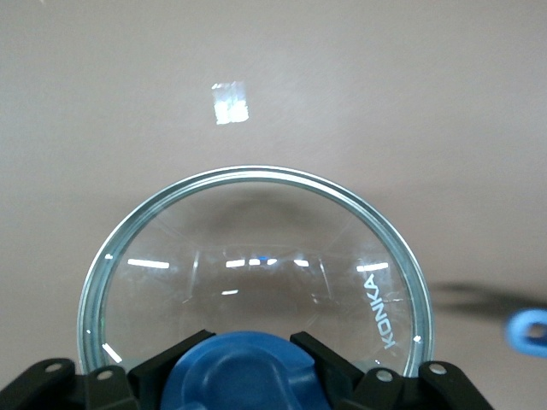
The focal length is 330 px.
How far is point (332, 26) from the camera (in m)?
0.257
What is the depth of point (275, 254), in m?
0.267
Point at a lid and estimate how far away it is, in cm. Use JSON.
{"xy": [270, 249], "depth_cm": 26.8}
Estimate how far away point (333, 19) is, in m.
0.256
